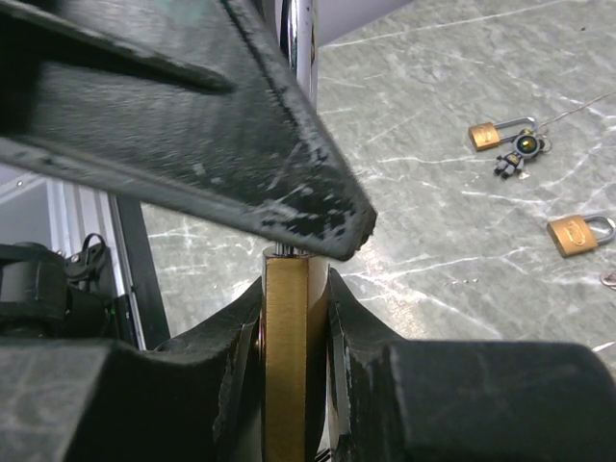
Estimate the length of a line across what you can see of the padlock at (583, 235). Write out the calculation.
Actual span ≈ 3.7 cm
Edges: (578, 215), (588, 251)
Span in the image = √((588 − 578)² + (251 − 215)²) = 37 px
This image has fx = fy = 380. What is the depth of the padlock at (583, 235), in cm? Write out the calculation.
Distance from the camera = focal length × actual span ÷ span in the image = 380 × 3.7 ÷ 37 = 38.0 cm
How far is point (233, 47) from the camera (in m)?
0.066
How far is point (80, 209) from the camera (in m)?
0.527
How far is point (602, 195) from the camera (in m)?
0.387
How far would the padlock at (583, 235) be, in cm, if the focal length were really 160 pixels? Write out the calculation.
Distance from the camera = focal length × actual span ÷ span in the image = 160 × 3.7 ÷ 37 = 16.0 cm
